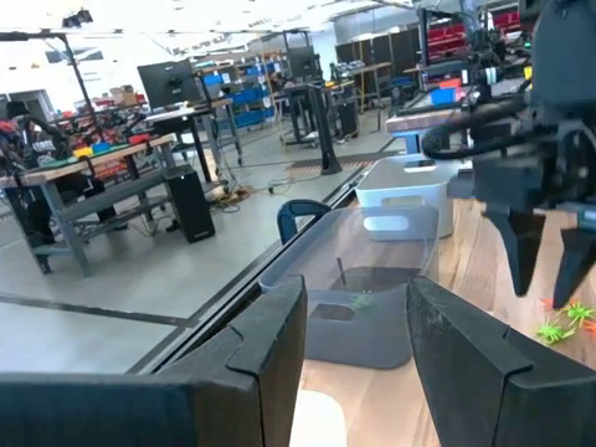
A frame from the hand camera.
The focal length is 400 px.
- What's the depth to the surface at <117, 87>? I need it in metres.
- ~4.68 metres
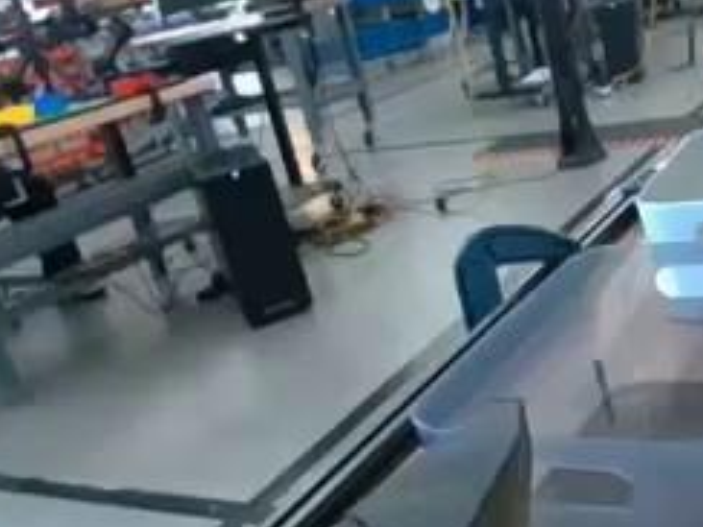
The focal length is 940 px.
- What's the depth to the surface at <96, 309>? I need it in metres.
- ~4.31 metres
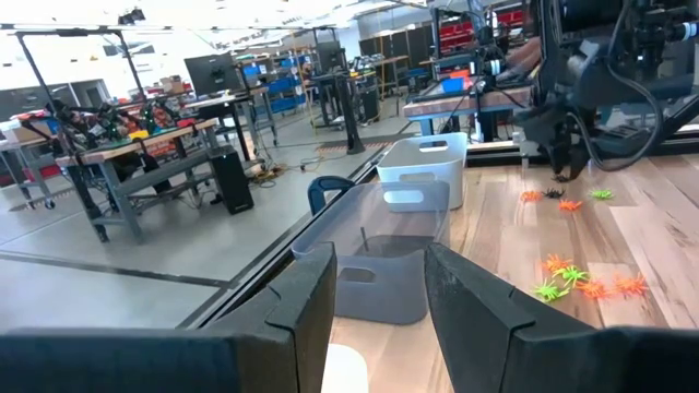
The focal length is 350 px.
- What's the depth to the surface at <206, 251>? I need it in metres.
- ~2.74 metres
